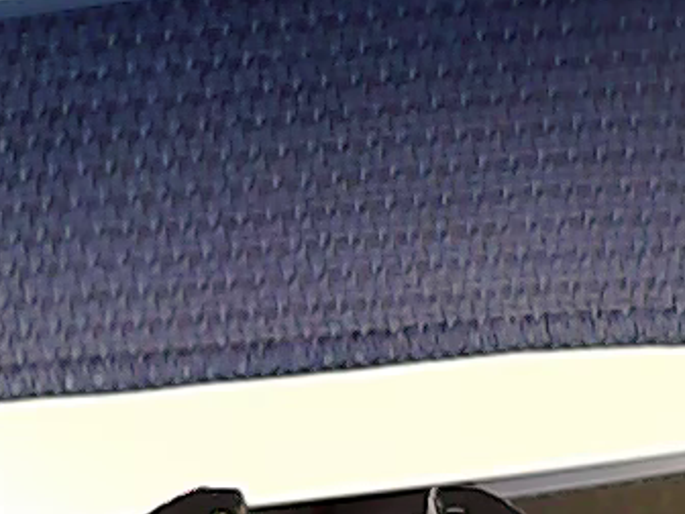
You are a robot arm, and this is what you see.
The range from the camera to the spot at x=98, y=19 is 13.3 inches.
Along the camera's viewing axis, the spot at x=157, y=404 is 14.1 inches out.
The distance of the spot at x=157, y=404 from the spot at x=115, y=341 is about 0.9 inches.
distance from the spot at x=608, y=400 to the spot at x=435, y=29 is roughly 4.3 inches
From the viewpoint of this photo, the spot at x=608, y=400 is 14.2 inches away.
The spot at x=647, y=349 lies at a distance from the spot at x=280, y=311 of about 3.9 inches.
